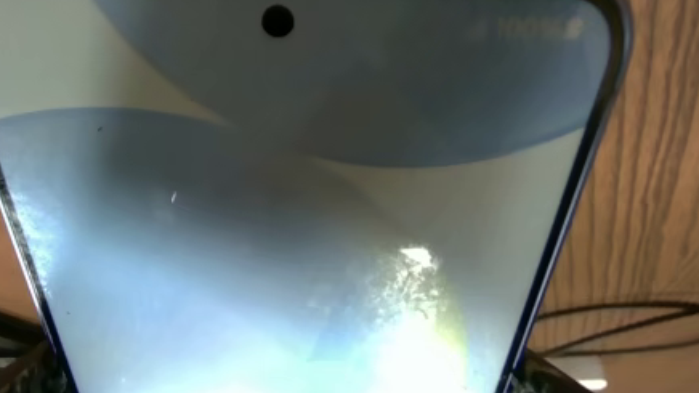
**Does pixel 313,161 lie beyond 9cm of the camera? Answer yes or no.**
no

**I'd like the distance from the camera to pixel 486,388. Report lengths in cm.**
8.7cm

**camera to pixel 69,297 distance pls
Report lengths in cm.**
7.4cm

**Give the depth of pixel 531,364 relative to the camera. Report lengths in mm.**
87mm

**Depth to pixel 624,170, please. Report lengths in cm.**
22.5cm

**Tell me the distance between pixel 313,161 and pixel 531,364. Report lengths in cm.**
5.1cm

